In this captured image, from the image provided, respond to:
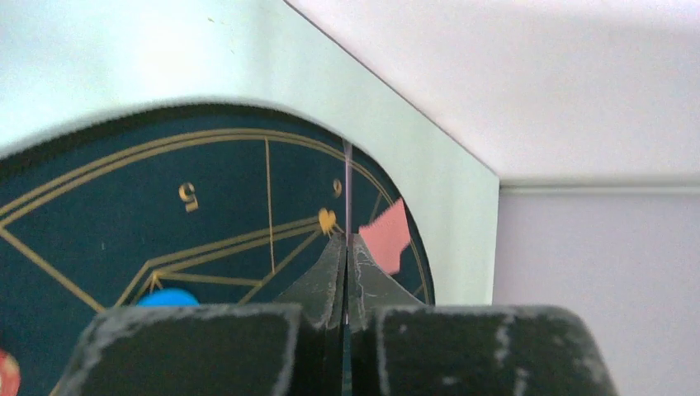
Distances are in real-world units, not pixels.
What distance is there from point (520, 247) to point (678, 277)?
27.8 cm

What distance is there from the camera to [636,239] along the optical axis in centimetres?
70.0

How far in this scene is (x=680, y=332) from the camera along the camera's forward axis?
638 millimetres

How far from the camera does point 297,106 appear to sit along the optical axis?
1.055 feet

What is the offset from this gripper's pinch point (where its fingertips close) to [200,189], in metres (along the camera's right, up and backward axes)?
(-0.103, 0.024, -0.094)

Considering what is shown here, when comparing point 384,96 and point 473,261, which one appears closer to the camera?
point 384,96

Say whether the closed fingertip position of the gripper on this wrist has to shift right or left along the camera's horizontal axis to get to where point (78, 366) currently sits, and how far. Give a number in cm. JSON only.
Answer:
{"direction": "left", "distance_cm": 2.2}

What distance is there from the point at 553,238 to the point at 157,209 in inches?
31.96

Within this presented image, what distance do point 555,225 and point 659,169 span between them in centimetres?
22.0

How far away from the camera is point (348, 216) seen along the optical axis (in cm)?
37.1

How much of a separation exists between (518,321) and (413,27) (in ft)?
1.143

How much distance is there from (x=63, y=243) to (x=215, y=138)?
0.109 metres

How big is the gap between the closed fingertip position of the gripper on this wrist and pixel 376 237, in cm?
26.5

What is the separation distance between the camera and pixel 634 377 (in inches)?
26.09

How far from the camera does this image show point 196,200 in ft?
0.793

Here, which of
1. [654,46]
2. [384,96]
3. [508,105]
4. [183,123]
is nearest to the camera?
[183,123]

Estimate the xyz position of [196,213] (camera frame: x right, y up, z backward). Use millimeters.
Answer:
(-107, -10, -242)

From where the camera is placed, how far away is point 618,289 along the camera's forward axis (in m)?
0.702

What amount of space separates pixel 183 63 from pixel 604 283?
0.834 metres

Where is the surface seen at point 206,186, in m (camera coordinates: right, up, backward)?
(-0.102, 0.009, -0.247)

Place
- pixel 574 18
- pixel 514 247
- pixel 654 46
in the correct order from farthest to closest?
pixel 514 247, pixel 654 46, pixel 574 18

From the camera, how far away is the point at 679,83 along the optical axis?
365 mm

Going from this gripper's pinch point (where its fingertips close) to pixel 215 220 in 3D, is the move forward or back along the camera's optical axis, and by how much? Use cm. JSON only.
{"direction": "forward", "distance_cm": 10.3}

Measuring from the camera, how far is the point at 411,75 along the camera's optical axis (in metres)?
0.420

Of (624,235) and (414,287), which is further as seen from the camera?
(624,235)

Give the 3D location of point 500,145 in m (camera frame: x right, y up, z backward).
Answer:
(0.255, 0.092, -0.610)

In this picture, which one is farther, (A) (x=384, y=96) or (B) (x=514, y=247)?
(B) (x=514, y=247)
